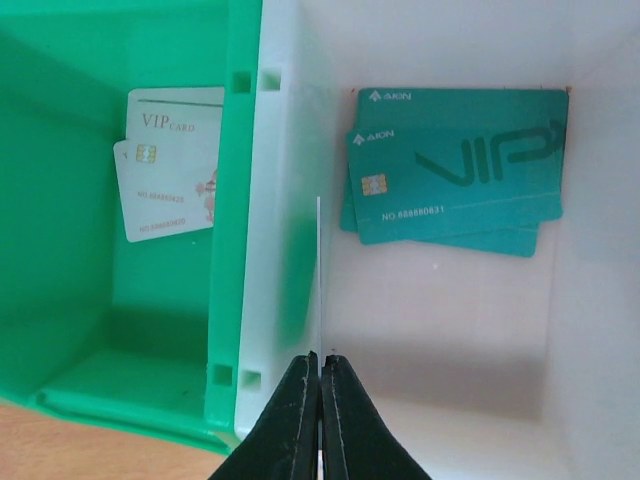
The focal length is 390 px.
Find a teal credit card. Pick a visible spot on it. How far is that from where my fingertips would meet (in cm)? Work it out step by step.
Where the fingertips would meet: at (319, 376), depth ≈ 9.5 cm
Teal credit card: at (430, 184), depth ≈ 17.5 cm
Forward = object depth - fingertip depth = 17.5 - 9.5 = 8.0 cm
Right of the fingertips ≈ 5.0 cm
Down from the fingertips ≈ -5.7 cm
Straight-line distance = √(forward² + right² + down²) = √(8.0² + 5.0² + (-5.7)²) = 11.0 cm
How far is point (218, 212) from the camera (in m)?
0.12
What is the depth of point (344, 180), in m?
0.18
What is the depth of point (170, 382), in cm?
18.5
